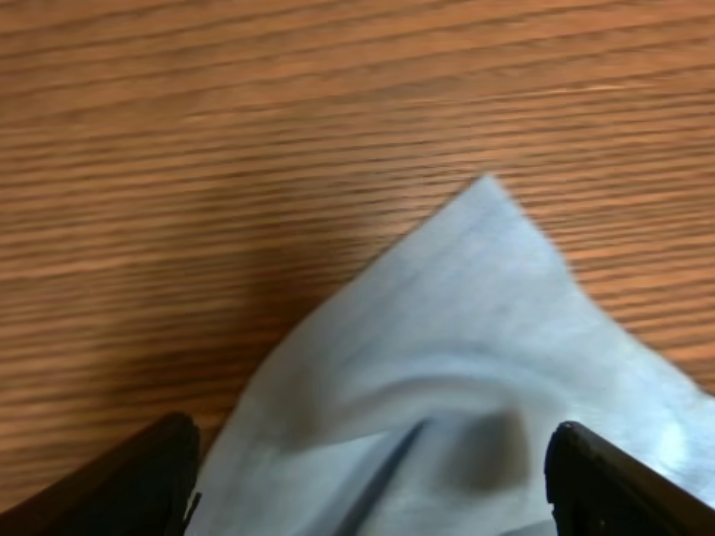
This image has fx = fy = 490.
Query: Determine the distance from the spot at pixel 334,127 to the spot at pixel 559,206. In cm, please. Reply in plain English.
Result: The spot at pixel 334,127 and the spot at pixel 559,206 are 6.6 centimetres apart.
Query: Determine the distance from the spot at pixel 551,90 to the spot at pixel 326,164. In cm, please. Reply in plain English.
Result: The spot at pixel 551,90 and the spot at pixel 326,164 are 6.7 centimetres apart.
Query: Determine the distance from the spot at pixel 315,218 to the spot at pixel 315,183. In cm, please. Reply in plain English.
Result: The spot at pixel 315,218 and the spot at pixel 315,183 are 0.9 centimetres apart.
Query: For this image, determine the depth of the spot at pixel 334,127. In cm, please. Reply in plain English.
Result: The spot at pixel 334,127 is at a depth of 13.2 centimetres.
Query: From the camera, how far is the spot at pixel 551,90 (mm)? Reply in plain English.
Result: The spot at pixel 551,90 appears at a camera distance of 134 millimetres.
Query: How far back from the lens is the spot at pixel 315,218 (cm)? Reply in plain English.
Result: The spot at pixel 315,218 sits 13.0 centimetres from the camera.
